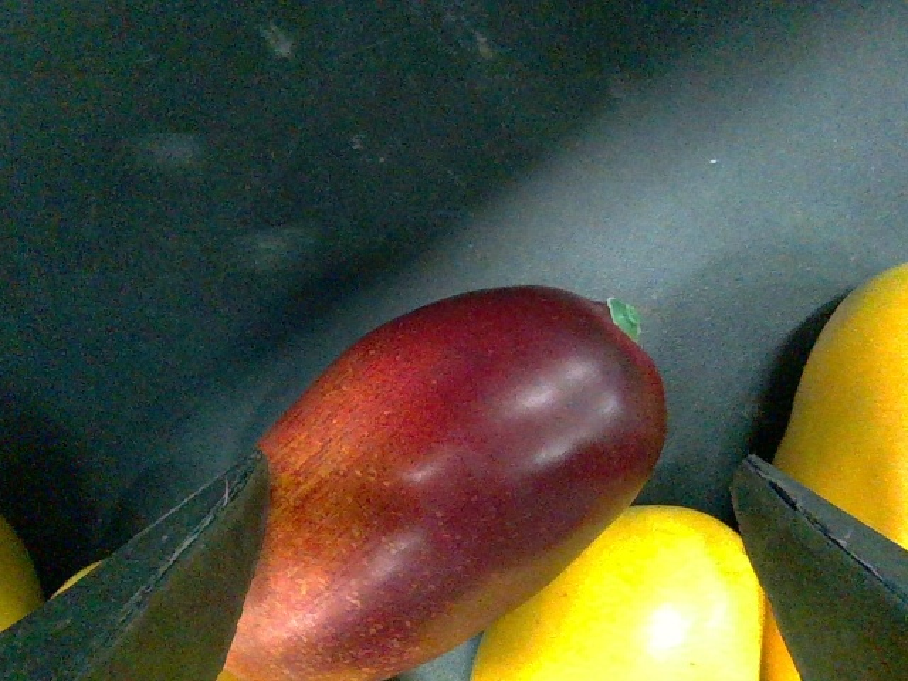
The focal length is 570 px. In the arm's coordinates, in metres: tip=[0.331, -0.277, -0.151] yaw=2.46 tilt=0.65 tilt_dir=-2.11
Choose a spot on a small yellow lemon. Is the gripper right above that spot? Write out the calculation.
Small yellow lemon: pixel (660, 602)
Where the gripper would land: (498, 474)
Error right in the picture ~ 0.030 m
Error up in the picture ~ -0.024 m
Picture right, in the arm's axes = (cos(yaw), sin(yaw)) = (cos(2.46), sin(2.46)) = (-0.777, 0.630)
Picture up, in the arm's axes = (-sin(yaw), cos(yaw)) = (-0.630, -0.777)
Move = error right * picture right + error up * picture up = 0.030 * (-0.777, 0.630) + (-0.024) * (-0.630, -0.777) = (-0.008, 0.038) m
Target = tip + move = (0.331, -0.277) + (-0.008, 0.038) = (0.323, -0.239) m
Distance to move = sqrt((-0.008)**2 + 0.038**2) = 0.039 m
Lined up (within 0.02 m)? 0.039 >= 0.02, so no
